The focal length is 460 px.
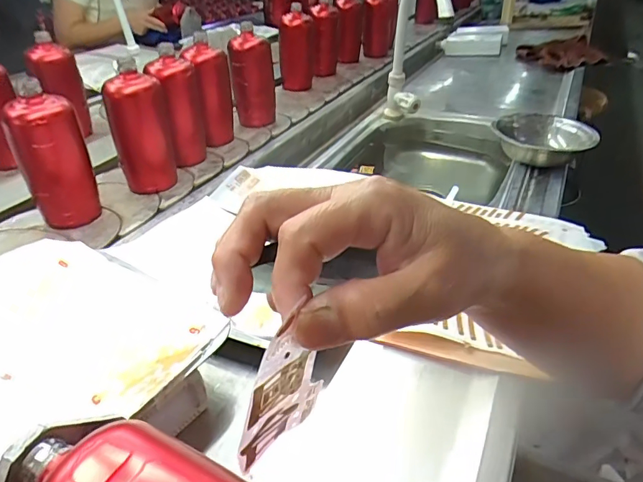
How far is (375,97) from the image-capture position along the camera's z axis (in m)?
1.26

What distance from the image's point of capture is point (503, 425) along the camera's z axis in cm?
37.2

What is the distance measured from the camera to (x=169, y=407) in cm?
39.0

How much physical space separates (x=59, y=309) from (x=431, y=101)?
102.9 cm

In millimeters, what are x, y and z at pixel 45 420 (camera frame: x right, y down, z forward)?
(-211, 137, 354)

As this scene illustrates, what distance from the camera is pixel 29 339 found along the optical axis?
1.401 ft

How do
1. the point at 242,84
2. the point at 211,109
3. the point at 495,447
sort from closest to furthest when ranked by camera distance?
the point at 495,447, the point at 211,109, the point at 242,84

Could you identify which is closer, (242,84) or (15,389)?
(15,389)

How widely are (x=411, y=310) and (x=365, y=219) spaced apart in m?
0.04

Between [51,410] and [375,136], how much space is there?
31.27 inches

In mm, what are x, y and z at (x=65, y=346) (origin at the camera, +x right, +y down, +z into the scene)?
(-230, 95, 416)

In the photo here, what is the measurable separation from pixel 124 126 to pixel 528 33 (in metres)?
1.26

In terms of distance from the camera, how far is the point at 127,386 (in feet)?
1.19

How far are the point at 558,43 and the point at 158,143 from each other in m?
1.34

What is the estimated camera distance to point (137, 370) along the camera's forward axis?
376mm

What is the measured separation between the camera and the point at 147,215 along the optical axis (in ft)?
2.17

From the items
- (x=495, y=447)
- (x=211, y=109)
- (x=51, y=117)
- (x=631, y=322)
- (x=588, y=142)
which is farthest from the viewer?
(x=211, y=109)

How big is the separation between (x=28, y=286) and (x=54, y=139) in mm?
208

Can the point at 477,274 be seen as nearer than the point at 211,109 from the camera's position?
Yes

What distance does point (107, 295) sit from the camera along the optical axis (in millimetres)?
465

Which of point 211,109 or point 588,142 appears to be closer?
point 588,142

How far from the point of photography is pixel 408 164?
1.01m

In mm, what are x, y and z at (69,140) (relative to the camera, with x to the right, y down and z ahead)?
(-327, -131, 600)
